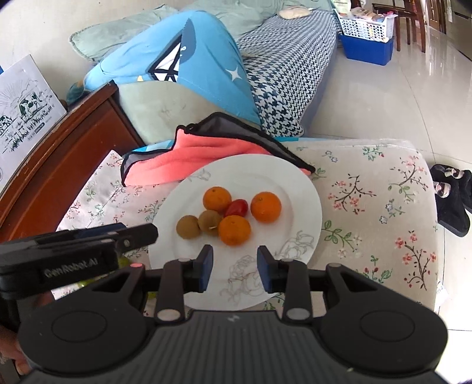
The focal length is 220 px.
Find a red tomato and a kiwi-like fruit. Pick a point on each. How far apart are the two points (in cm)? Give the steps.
Red tomato: pixel (238, 207), depth ~ 23.7 cm
Kiwi-like fruit: pixel (209, 220), depth ~ 23.0 cm
Difference across the image ~ 3.4 cm
Depth difference = 23.7 - 23.0 = 0.7 cm
Total distance = sqrt(difference across the image**2 + depth difference**2) = sqrt(3.4**2 + 0.7**2) = 3.5 cm
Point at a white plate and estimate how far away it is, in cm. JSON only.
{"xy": [235, 287], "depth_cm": 19.1}
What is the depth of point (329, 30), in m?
0.919
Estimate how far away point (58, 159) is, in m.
0.333
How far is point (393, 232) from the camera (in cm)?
17.7
